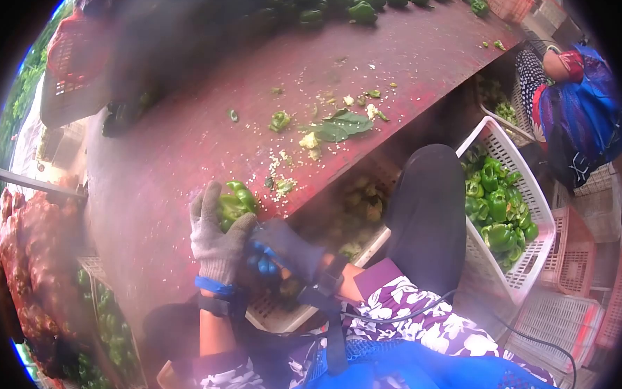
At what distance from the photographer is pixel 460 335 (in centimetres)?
17.1

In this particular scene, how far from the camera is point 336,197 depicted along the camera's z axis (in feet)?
1.965

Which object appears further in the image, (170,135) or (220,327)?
(170,135)

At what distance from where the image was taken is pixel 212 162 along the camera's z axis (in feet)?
1.456

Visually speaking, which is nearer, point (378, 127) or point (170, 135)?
point (378, 127)

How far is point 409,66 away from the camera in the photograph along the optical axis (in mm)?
428

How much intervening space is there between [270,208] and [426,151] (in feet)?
0.942

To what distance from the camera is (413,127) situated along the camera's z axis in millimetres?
803

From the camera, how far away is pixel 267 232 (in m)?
0.330

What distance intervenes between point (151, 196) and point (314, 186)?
427 mm

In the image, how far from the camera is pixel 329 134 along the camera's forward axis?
41.2cm

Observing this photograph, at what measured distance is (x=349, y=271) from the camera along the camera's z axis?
0.937ft

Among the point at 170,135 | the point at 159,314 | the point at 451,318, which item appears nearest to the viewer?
the point at 451,318

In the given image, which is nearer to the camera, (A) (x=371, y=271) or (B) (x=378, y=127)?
(A) (x=371, y=271)

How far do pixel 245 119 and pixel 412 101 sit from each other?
1.229 ft

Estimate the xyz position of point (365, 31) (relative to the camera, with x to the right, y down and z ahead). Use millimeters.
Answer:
(152, -470, 470)

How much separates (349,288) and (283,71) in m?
0.500

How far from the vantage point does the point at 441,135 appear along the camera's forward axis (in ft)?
2.573

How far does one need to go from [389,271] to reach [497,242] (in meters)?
0.455

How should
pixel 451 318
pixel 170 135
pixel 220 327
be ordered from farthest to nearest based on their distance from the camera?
pixel 170 135 → pixel 220 327 → pixel 451 318

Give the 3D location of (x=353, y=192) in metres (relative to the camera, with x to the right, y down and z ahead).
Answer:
(0.122, -0.007, 0.610)

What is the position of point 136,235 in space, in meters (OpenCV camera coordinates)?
(-0.473, 0.098, 0.431)

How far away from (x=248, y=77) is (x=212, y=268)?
18.26 inches
